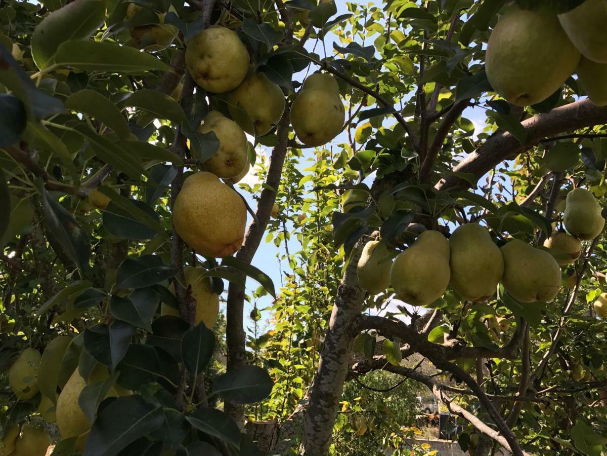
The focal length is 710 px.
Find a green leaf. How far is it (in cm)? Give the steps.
Pixel: (106, 58)
Edge pixels: (57, 52), (170, 67)
Size in the image = √((170 − 57)² + (67 − 52)²) = 114 px
Real size ≈ 9.2 cm
Depth = focal length × real size ÷ size in the image = 710 × 9.2 ÷ 114 = 57.3 cm
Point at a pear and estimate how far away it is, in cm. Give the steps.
Pixel: (528, 55)
Edge pixels: (521, 104), (536, 11)
Size in the image = √((536 − 521)² + (104 − 11)²) = 94 px
Real size ≈ 7.5 cm
Depth = focal length × real size ÷ size in the image = 710 × 7.5 ÷ 94 = 56.6 cm
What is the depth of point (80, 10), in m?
0.593
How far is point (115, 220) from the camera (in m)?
0.720
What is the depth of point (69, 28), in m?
0.594
